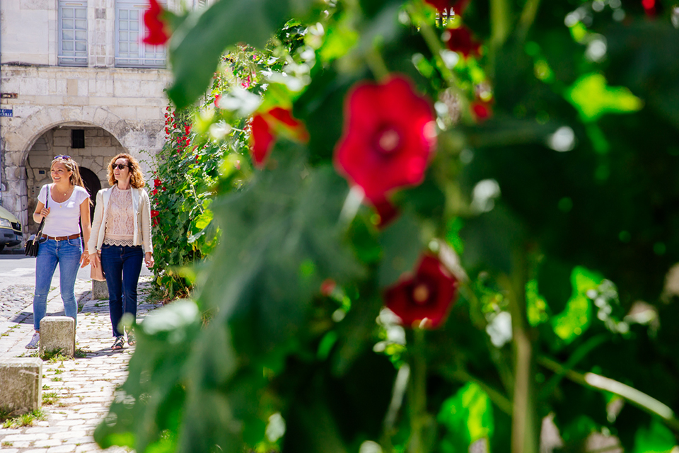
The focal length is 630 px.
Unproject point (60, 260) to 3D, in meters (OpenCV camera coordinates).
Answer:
(-2.51, 0.31, 5.70)

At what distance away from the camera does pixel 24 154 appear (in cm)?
1739

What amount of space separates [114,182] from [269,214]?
18.2 ft

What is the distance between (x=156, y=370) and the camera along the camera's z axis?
0.68 m

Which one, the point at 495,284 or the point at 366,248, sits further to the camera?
the point at 495,284

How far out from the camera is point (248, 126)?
2.54 m

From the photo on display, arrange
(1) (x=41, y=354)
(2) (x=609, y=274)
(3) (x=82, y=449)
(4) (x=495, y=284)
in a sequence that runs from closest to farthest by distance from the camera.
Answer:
(2) (x=609, y=274), (4) (x=495, y=284), (3) (x=82, y=449), (1) (x=41, y=354)

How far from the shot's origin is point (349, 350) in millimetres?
523

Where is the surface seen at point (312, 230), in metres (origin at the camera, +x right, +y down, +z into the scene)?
(-0.02, 0.00, 0.49)

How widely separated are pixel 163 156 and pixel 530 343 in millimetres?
9428

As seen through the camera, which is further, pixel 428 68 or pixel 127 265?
pixel 127 265

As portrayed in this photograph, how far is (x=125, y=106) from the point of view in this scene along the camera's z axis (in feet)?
55.8

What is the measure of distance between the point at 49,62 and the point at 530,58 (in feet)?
60.8

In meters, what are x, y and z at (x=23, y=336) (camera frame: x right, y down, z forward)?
(-3.00, 1.04, 6.01)

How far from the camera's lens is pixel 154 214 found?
7805mm

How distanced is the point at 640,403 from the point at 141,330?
1.77 feet

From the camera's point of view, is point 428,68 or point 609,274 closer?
point 609,274

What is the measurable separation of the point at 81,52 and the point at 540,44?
1863cm

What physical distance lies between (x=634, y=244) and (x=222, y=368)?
389mm

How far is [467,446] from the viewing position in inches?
32.0

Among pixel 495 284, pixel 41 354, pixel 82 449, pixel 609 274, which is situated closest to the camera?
pixel 609 274

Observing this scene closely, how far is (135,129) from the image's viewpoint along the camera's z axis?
672 inches

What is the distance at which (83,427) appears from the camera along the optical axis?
373cm
